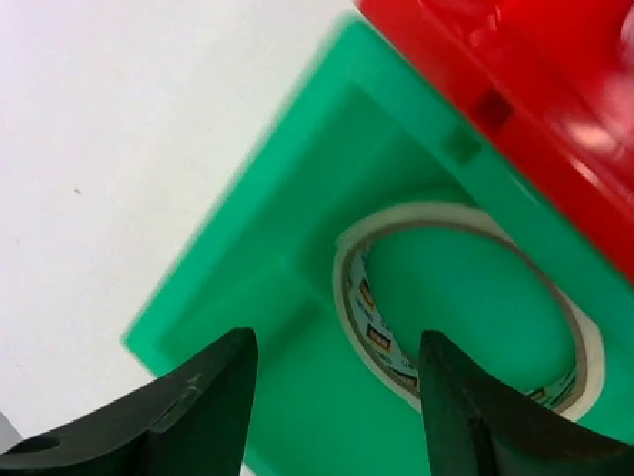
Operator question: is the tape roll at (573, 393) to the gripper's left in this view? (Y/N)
N
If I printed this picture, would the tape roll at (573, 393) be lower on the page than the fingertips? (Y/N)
Y
